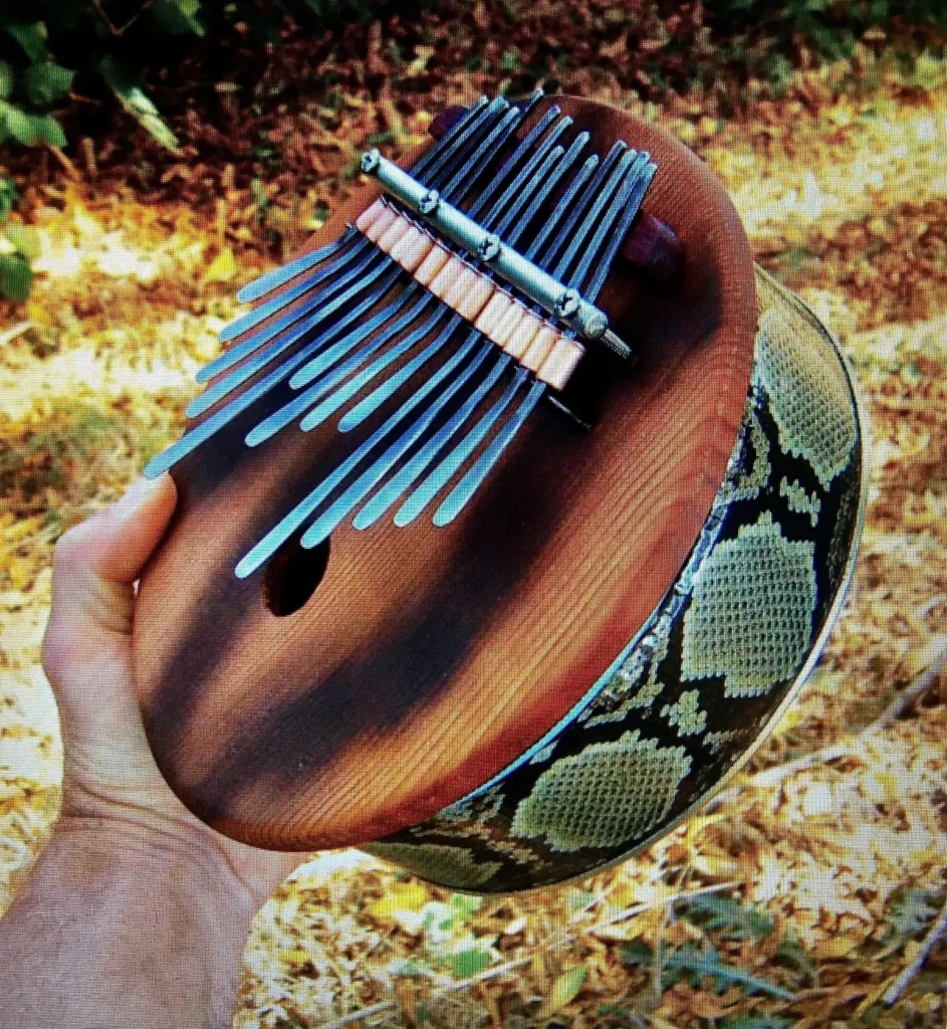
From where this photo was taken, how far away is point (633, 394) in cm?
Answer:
45.8
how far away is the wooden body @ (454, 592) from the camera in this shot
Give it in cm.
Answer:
45.7
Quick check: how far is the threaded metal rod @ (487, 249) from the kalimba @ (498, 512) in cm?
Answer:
8.1
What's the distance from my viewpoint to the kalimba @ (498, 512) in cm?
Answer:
46.0
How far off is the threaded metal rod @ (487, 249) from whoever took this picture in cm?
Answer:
46.1
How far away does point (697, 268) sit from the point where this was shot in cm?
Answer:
46.6
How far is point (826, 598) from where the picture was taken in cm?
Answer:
49.4
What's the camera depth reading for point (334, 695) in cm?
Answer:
45.8
